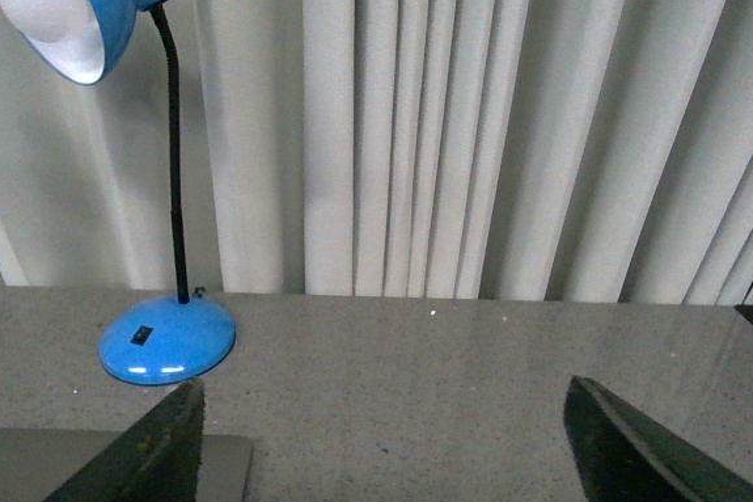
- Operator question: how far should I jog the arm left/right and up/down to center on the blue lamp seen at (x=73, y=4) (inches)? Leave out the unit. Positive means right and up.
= (-7.3, 2.1)
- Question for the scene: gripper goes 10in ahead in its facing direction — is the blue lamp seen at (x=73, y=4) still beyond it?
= Yes
